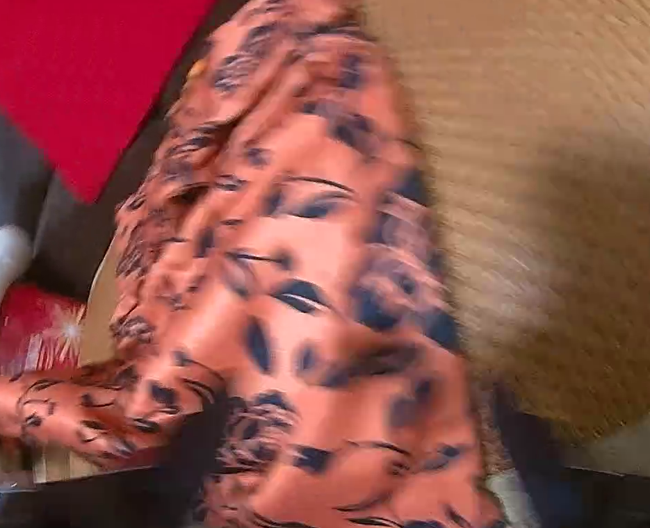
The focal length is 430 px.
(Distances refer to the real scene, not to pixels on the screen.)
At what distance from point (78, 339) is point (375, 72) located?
31.65 inches

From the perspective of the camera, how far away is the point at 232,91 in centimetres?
27.4

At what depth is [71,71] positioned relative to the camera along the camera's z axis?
21.39 inches

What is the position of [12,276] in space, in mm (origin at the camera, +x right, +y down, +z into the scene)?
(-626, 27, 692)

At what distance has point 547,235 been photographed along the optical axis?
0.124 m

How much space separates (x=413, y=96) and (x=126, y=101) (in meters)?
0.528

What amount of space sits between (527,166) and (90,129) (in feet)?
2.183

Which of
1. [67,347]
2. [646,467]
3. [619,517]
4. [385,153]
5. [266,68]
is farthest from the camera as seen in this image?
[67,347]

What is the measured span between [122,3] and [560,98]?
0.584 meters

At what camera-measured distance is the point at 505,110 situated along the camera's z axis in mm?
146

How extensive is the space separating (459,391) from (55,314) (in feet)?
2.807

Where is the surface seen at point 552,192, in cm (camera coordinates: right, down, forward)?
(7.4, -2.4, 12.6)

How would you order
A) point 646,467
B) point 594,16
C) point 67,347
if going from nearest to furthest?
point 646,467 → point 594,16 → point 67,347

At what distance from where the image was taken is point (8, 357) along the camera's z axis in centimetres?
64.1

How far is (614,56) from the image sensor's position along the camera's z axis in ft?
0.372

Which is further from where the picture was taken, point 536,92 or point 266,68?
point 266,68

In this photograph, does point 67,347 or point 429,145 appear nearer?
point 429,145

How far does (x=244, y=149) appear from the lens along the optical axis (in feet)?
0.793

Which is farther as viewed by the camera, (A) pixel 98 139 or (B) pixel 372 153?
(A) pixel 98 139

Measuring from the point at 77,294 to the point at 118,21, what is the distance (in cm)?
59.4

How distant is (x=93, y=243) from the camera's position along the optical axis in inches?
29.28

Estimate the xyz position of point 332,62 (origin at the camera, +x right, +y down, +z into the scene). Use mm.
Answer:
(3, -107, 212)

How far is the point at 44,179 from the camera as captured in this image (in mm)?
717
